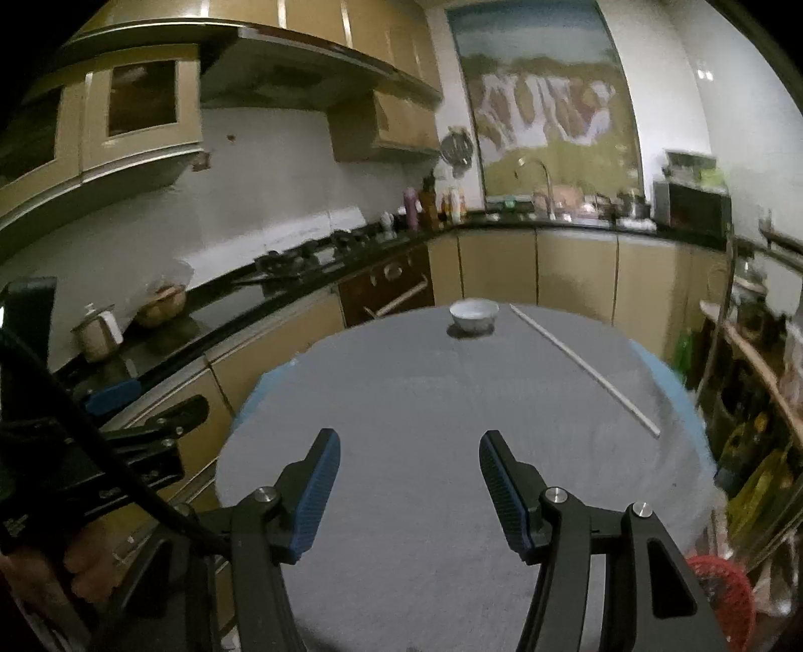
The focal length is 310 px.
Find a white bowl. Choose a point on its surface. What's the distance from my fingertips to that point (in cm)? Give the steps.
Where the fingertips would meet: pixel (409, 438), depth ≈ 12.9 cm
White bowl: pixel (473, 315), depth ≈ 75.5 cm
Forward = object depth - fingertip depth = 75.5 - 12.9 = 62.6 cm
Right of the fingertips ≈ 16.5 cm
Down from the fingertips ≈ -13.1 cm
Straight-line distance = sqrt(forward^2 + right^2 + down^2) = sqrt(62.6^2 + 16.5^2 + (-13.1)^2) = 66.1 cm
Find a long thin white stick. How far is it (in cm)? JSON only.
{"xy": [589, 370], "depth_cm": 51.4}
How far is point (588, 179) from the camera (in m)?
1.507
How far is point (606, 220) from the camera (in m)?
1.349
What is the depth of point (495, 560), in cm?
25.9
